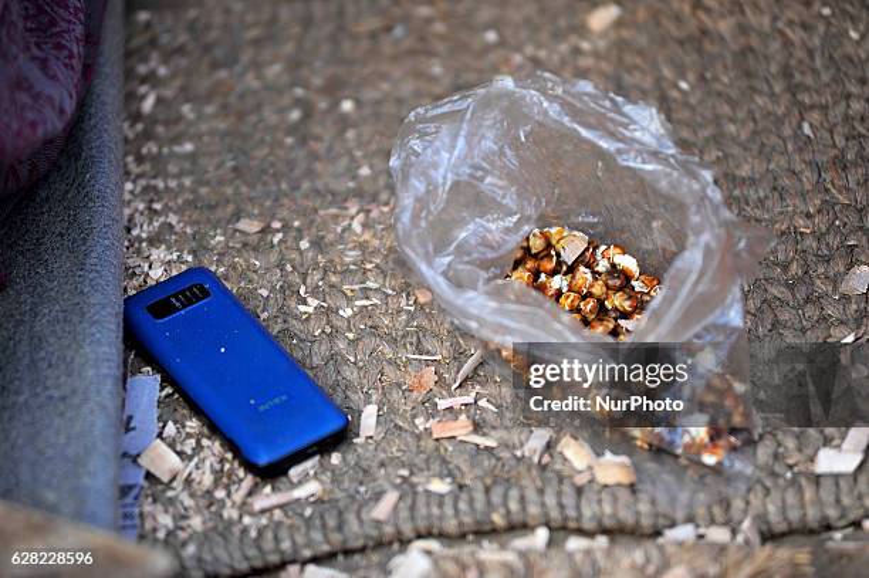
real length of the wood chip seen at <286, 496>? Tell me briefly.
About 0.031 meters.
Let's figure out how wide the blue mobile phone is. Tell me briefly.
About 0.043 meters.
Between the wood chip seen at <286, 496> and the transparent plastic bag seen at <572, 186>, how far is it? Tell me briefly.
About 0.204 meters apart.
